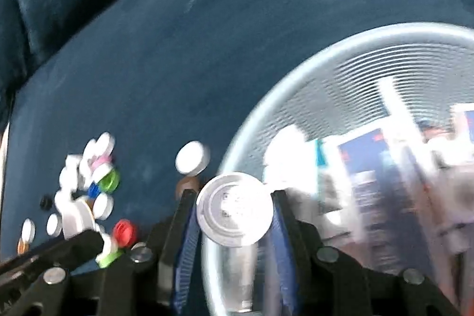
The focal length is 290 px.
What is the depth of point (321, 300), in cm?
6.6
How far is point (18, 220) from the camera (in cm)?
42.5
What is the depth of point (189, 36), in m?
0.355
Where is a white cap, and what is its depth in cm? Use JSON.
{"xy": [191, 161], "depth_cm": 27.2}
